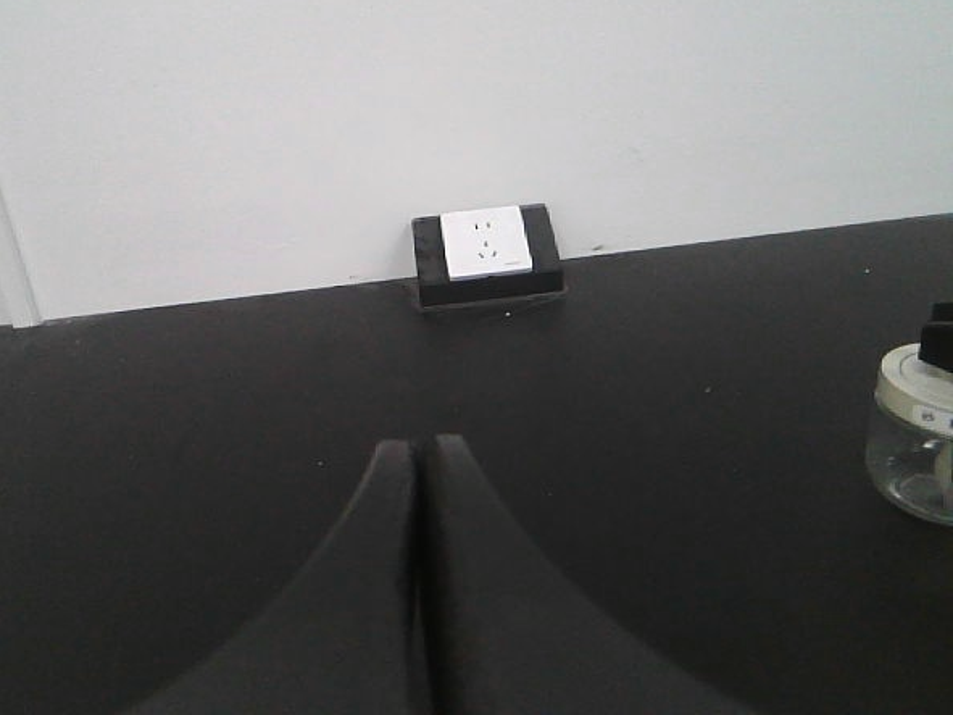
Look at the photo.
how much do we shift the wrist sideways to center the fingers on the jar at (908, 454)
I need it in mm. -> Right by 265 millimetres.
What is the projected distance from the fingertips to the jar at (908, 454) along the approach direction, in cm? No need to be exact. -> Approx. 26 centimetres.
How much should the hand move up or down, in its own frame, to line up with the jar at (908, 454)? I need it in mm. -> Down by 165 millimetres.
